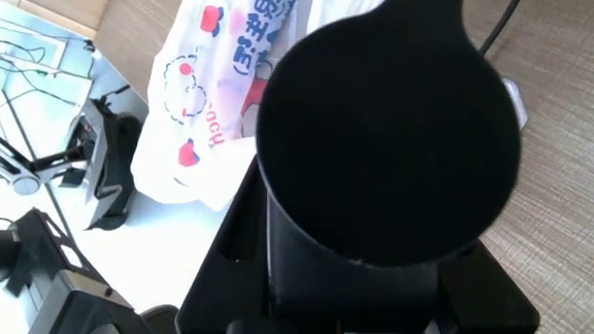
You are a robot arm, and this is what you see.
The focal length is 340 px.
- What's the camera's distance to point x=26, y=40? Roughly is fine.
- The camera is 246 cm from point x=26, y=40.
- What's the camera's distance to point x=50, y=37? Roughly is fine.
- The camera is 256 cm from point x=50, y=37.
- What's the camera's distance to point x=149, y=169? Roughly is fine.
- The camera is 28 cm from point x=149, y=169.
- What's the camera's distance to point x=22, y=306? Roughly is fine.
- The camera is 55 cm from point x=22, y=306.
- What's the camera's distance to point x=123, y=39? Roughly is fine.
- The camera is 57 cm from point x=123, y=39.
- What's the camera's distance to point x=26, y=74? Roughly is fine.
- The camera is 241 cm from point x=26, y=74.
